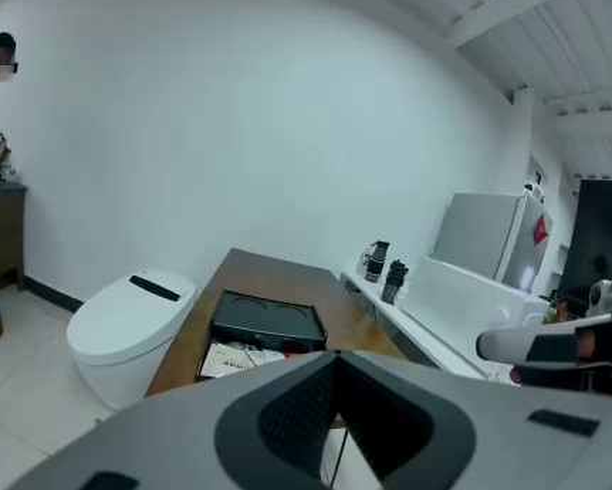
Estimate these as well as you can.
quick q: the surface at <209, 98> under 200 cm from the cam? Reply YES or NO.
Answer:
YES.
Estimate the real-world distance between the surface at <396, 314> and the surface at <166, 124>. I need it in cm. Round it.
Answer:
It comes to 147 cm.
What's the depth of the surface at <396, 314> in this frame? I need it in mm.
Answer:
Depth: 788 mm.
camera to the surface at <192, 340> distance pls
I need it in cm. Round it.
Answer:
Roughly 41 cm from the viewpoint.
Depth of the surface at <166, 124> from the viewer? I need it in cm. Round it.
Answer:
Roughly 98 cm.
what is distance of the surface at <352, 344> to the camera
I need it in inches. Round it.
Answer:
Around 22 in.
